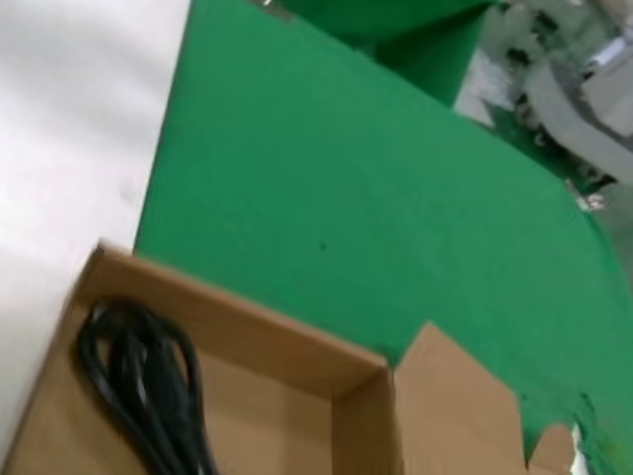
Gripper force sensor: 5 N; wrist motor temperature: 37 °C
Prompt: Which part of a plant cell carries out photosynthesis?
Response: The chloroplast

Prompt: What's the camera's distance to the spot at (388, 38)?
Response: approx. 122.5 centimeters

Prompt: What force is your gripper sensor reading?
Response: 5 N

Prompt: In this photo, does the spot at (268, 228) lie less than 58 centimeters from the point the shot was taken from? Answer yes or no.
Response: yes

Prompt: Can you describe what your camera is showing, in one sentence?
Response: A cardboard box with a bundled black cable inside sits on a green surface, with a white area to the left and blurry grey clutter in the upper right.

Prompt: I need to know which of the spot at (319, 184) and the box seen at (247, 333) is farther from the camera.
Response: the spot at (319, 184)

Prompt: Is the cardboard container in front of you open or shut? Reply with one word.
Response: Open

